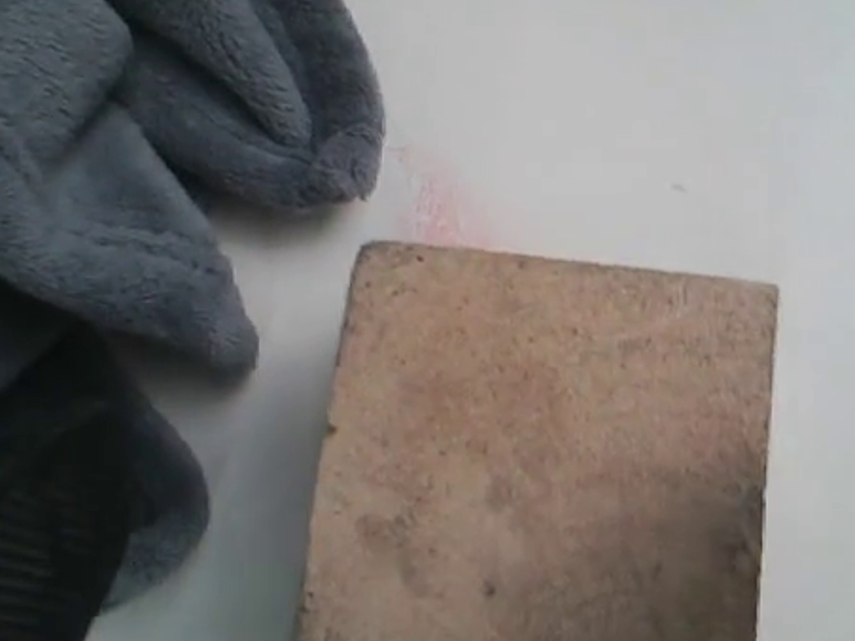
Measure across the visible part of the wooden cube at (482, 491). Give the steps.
Actual span ~ 7.4 cm
Edge pixels: (318, 472), (761, 524)
Span in the image = sqrt((761 - 318)**2 + (524 - 472)**2) = 446 px
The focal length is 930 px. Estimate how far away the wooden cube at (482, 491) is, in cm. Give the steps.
Depth = focal length * actual span / span in the image = 930 * 7.4 / 446 = 15.4 cm
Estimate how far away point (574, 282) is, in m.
0.161
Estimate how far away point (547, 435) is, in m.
0.156
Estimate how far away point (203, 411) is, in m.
0.253
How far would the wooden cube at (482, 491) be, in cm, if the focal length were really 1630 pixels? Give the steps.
Depth = focal length * actual span / span in the image = 1630 * 7.4 / 446 = 27.0 cm
